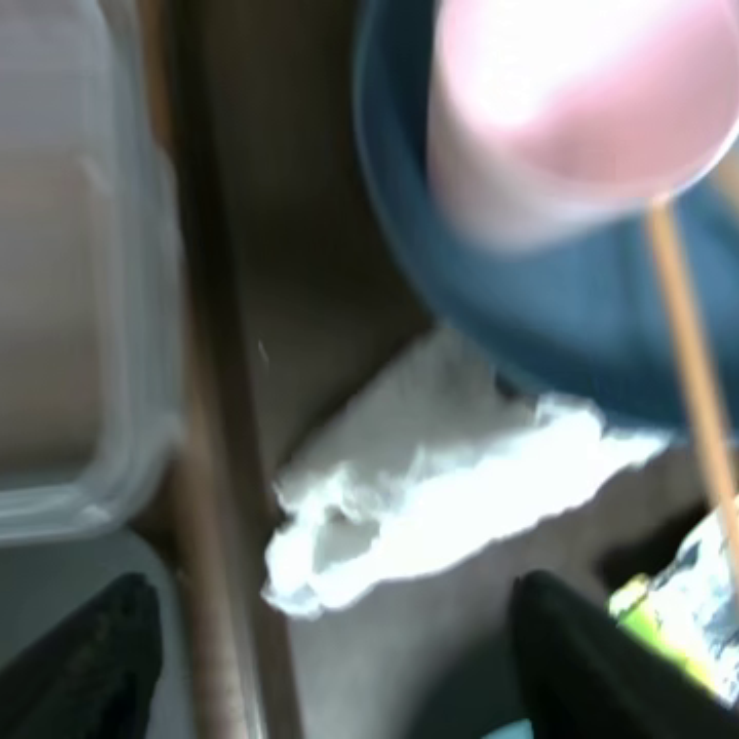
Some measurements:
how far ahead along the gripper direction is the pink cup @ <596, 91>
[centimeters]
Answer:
10.9 cm in the pointing direction.
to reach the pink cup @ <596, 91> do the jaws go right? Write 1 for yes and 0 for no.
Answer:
1
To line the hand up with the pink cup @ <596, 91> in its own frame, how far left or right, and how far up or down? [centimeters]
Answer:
The gripper should go 6.8 cm right and 6.2 cm up.
